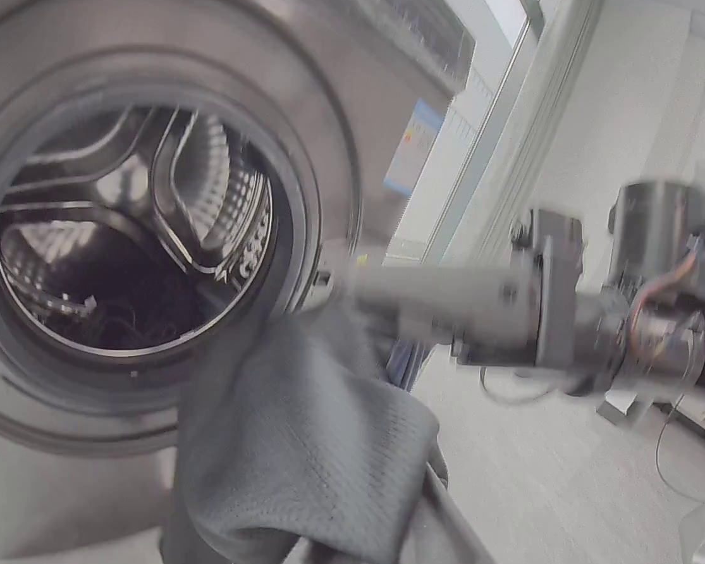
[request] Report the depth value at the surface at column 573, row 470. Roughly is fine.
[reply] Looks like 915 mm.
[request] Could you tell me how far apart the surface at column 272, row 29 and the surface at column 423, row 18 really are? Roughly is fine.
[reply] Around 171 mm.
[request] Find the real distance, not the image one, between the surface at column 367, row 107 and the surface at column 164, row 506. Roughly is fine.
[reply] The distance is about 604 mm.
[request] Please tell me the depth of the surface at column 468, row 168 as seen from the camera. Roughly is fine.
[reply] Maybe 1891 mm.
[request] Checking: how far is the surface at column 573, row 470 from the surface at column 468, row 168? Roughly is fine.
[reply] Somewhere around 1695 mm.
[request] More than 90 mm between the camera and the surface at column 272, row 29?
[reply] Yep
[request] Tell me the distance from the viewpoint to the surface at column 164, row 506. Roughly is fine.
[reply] About 402 mm.
